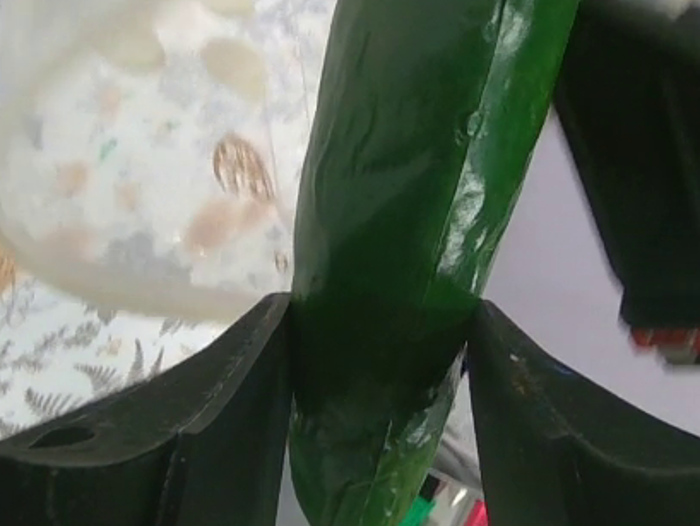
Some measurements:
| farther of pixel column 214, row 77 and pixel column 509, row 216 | Pixel column 214, row 77. |
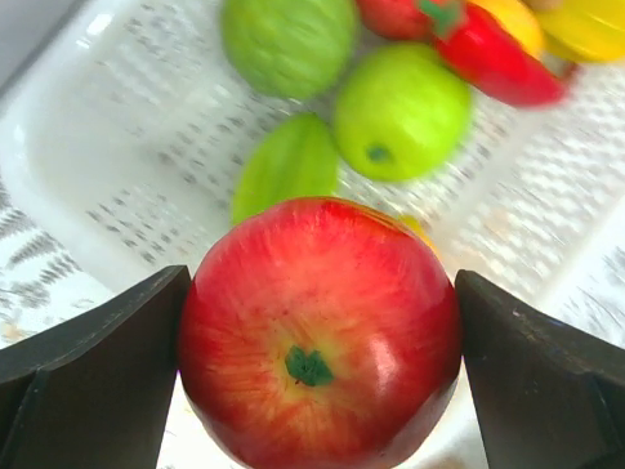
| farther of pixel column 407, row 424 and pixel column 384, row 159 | Pixel column 384, row 159. |
